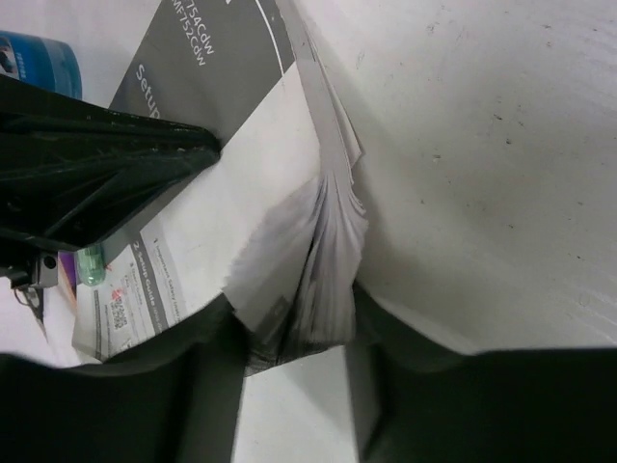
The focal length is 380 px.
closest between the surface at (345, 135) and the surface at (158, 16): The surface at (345, 135)
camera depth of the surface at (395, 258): 0.136 m
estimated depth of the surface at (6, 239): 0.169 m
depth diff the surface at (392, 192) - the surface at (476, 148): 0.020 m
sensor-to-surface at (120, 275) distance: 0.273 m
